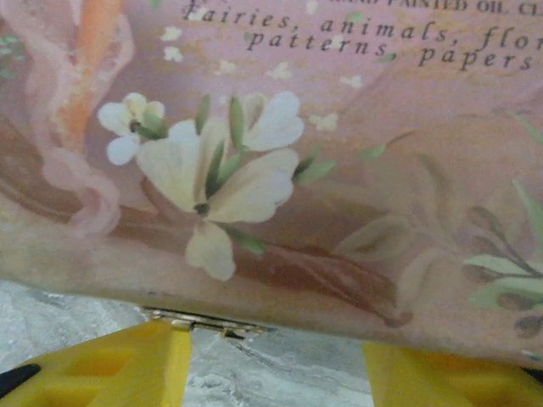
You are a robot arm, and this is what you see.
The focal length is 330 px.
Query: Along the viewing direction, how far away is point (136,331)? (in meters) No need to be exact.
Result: approximately 0.08 meters
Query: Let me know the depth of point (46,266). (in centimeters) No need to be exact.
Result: approximately 5 centimeters
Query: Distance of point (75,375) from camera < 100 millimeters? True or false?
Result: true
